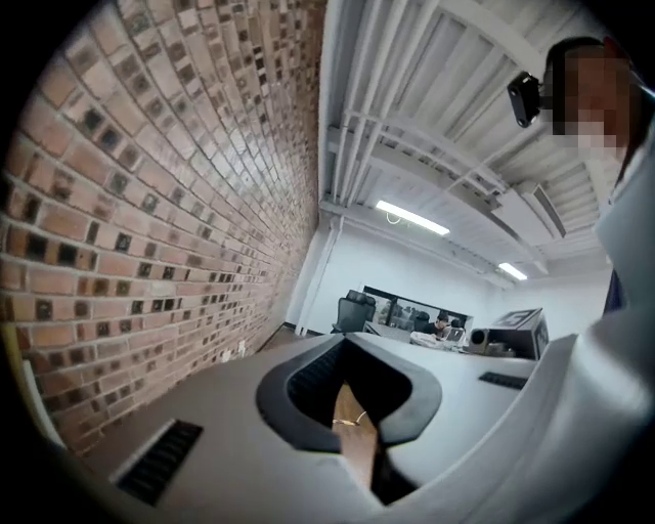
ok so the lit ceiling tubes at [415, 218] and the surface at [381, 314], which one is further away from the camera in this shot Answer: surface at [381, 314]
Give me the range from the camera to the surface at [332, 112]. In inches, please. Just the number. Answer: 54.3
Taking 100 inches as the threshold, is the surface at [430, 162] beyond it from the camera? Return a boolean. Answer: False
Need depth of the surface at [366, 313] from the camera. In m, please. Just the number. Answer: 2.081
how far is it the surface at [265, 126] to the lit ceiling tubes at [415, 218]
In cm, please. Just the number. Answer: 234.3
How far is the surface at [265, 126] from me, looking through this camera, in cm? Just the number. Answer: 55.4
